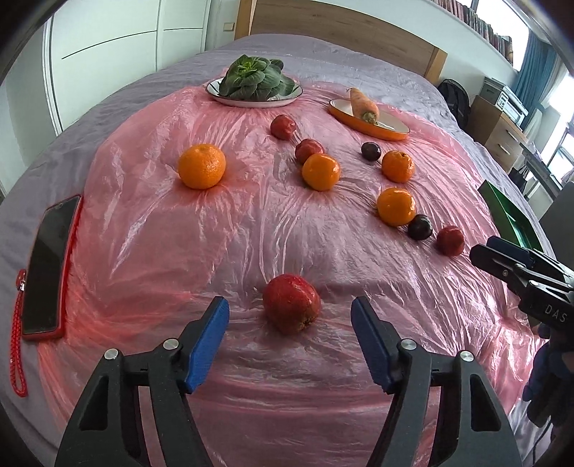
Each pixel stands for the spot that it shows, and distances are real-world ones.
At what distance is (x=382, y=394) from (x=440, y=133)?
1.720 feet

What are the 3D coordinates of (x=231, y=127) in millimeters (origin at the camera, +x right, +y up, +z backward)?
(-70, 143, -241)

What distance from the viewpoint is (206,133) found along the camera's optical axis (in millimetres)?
221

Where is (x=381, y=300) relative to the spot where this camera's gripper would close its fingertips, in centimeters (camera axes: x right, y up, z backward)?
(6.8, -0.7, -1.5)

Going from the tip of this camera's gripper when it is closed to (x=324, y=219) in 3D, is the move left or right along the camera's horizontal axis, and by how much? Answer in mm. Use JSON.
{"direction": "right", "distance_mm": 30}

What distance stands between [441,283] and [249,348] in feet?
0.555

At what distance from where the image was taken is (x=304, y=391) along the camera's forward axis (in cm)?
10.3

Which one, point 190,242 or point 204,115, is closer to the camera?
point 190,242

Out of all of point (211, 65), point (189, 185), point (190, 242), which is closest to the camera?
point (190, 242)

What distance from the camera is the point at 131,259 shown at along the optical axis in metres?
0.128

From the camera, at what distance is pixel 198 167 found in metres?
0.168

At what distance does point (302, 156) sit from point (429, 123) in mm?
397

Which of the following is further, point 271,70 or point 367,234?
point 271,70

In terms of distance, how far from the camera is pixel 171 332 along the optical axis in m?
0.110

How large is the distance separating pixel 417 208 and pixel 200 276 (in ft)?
0.761

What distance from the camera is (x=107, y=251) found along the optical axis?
12.7 centimetres

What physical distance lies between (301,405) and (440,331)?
0.122 m

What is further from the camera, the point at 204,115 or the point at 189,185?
the point at 204,115

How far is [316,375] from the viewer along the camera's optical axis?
0.109 meters

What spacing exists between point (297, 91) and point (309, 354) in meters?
0.433

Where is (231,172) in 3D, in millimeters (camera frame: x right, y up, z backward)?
(-54, 67, -198)

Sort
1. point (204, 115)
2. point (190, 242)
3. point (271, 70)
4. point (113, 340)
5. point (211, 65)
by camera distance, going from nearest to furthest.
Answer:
point (113, 340)
point (190, 242)
point (204, 115)
point (271, 70)
point (211, 65)

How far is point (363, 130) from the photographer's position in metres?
0.329

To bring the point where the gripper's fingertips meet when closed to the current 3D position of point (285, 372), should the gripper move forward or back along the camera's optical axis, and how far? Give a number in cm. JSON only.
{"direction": "back", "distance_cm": 2.2}

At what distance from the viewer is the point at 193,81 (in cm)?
36.7

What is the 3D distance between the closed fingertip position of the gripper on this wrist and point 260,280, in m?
0.023

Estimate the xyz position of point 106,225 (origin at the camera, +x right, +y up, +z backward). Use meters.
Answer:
(-0.152, 0.015, -0.137)
